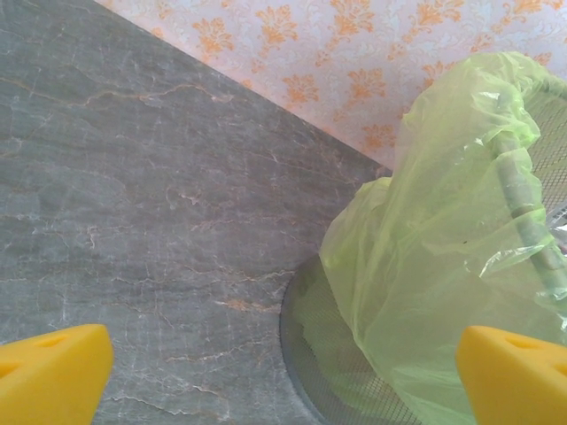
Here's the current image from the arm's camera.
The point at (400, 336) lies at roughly 19.0 centimeters from the camera.
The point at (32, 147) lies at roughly 33.7 centimeters from the camera.
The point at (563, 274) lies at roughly 13.0 centimeters from the camera.
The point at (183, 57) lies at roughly 48.4 centimeters from the camera.
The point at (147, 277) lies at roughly 33.2 centimeters from the camera.
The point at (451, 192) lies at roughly 17.3 centimeters from the camera.
